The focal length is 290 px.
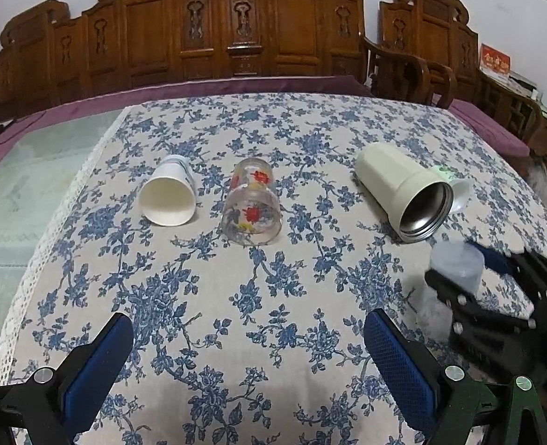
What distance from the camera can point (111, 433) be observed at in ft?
0.539

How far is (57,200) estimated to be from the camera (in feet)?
1.246

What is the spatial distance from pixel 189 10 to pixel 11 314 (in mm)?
1374

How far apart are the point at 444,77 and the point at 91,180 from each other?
3.646ft

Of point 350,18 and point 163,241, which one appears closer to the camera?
point 163,241

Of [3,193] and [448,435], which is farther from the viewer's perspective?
[3,193]

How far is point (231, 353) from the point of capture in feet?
0.767

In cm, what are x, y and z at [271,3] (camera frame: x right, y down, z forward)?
(1.4, -102.7, 106.7)

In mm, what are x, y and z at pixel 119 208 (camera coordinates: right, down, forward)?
(-218, -21, 367)

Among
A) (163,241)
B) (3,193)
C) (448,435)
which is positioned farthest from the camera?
(3,193)

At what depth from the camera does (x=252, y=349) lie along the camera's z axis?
9.33 inches

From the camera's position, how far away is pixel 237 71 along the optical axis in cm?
122.1

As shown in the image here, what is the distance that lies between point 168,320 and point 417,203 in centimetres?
34.1

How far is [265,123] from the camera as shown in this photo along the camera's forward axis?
0.569 meters

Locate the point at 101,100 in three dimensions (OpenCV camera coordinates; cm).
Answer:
(-77.7, -57.1, 106.3)

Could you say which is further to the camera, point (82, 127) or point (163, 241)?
point (82, 127)

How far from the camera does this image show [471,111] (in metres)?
1.135

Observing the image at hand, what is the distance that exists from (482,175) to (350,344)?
50.3 centimetres

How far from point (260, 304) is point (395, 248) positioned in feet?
0.596

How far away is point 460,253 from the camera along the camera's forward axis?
0.214 m

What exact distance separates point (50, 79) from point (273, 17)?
120.7 centimetres

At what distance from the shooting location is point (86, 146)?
51.3 centimetres

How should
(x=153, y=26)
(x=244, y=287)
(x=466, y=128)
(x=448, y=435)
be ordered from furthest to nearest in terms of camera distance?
(x=153, y=26) > (x=466, y=128) > (x=244, y=287) > (x=448, y=435)
